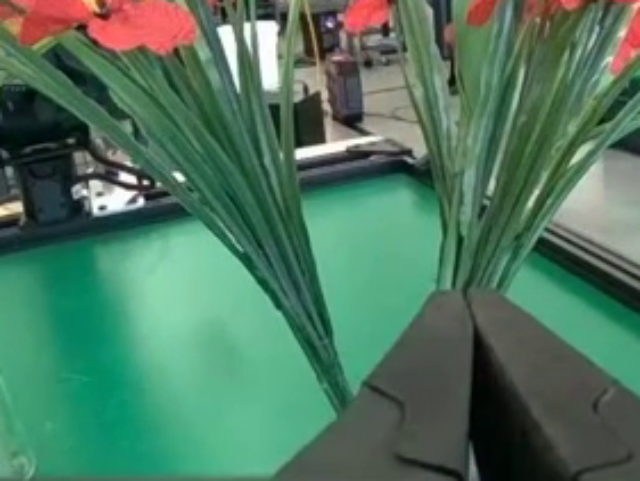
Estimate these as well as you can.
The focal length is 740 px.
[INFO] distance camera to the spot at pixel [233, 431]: 41 centimeters
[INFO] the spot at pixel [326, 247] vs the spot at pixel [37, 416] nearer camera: the spot at pixel [37, 416]
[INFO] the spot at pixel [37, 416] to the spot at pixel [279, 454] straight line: 16 centimeters
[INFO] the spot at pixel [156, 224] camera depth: 74 centimeters
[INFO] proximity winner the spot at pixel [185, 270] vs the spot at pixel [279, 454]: the spot at pixel [279, 454]
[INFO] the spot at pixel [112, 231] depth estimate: 73 centimeters
